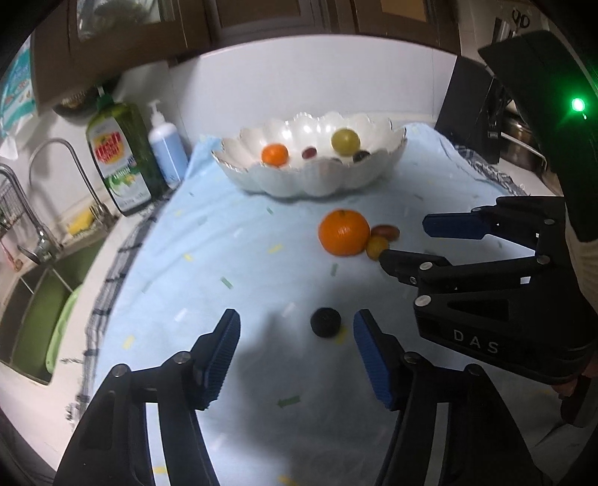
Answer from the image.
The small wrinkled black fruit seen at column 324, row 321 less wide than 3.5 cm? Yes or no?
yes
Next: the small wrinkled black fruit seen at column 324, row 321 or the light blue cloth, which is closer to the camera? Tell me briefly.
The small wrinkled black fruit, I think.
